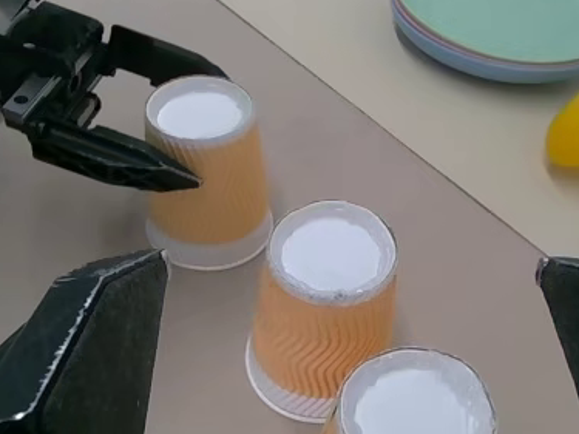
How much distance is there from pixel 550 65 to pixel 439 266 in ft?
0.676

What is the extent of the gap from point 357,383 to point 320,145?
0.797 ft

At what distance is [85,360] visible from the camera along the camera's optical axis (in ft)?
0.221

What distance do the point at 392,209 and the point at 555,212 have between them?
0.350 feet

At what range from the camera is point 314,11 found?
551 millimetres

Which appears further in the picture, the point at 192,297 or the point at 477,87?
the point at 477,87

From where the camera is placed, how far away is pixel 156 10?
1.761ft

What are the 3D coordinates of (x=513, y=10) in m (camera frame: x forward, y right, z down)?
(0.541, 0.199, -0.184)

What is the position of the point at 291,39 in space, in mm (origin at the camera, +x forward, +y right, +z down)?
(517, 2, -148)

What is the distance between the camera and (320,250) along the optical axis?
0.804ft

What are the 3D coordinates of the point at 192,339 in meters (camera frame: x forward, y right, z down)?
(0.309, -0.049, 0.062)

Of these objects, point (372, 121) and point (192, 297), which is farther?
point (372, 121)

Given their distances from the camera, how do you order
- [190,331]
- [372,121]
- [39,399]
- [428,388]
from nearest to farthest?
[39,399], [428,388], [190,331], [372,121]

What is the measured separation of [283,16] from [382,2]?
0.324ft

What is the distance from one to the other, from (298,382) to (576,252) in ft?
0.668

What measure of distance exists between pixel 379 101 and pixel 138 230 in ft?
0.692

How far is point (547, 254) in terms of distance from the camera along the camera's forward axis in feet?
1.190

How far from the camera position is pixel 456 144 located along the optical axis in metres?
0.431

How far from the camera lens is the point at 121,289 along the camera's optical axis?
80mm

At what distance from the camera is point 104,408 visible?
0.072 metres

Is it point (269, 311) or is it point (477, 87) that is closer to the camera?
point (269, 311)

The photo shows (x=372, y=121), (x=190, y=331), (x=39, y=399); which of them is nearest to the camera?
(x=39, y=399)

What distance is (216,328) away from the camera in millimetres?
315
